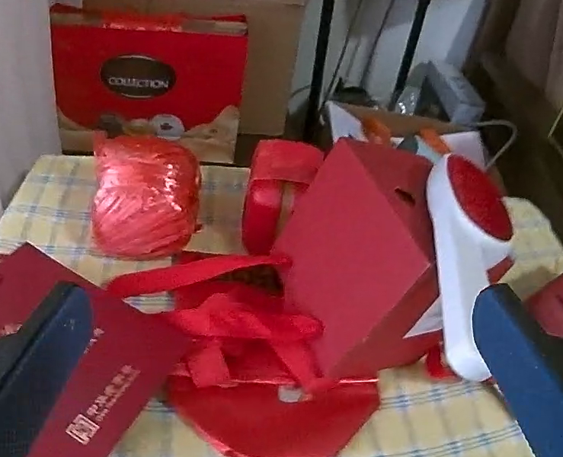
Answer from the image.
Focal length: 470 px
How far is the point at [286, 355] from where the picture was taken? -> 32.5 centimeters.
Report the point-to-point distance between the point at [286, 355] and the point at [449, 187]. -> About 15.9 centimeters.
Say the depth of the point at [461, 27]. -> I'd estimate 110.8 centimeters.
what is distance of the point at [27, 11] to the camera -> The camera is 43.6 centimeters from the point at [27, 11].
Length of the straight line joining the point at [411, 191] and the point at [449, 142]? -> That's roughly 65.4 centimeters.
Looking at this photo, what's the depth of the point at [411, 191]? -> That's 30.1 centimeters.
